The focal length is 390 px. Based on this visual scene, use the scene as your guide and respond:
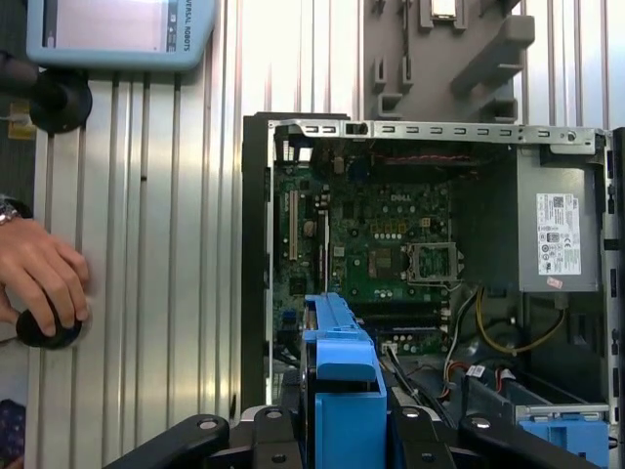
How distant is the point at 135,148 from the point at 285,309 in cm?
29.0

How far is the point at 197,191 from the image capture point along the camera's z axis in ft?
1.675

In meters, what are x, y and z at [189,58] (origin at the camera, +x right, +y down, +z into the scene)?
(-0.151, -0.227, 0.480)

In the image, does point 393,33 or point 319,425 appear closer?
point 319,425

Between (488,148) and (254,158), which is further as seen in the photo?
(488,148)

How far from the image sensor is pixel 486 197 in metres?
0.425

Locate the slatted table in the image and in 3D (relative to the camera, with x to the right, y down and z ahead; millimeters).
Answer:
[147, 294], at (-212, 71, 502)

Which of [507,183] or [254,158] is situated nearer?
[254,158]

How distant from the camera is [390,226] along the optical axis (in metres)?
0.498

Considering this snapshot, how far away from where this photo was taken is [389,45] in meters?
0.522

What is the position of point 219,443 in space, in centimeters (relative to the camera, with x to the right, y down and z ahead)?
(-2.5, 5.6, 10.6)

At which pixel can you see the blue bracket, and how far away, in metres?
(566, 434), 0.346 metres

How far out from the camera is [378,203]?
0.505 meters

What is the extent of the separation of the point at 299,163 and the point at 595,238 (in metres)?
0.331

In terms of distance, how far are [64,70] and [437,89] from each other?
495 mm

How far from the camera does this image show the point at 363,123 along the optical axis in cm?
34.4

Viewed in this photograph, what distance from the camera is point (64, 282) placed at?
17.41 inches

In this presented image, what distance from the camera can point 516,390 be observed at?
0.418 metres

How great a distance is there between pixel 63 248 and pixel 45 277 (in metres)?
0.049
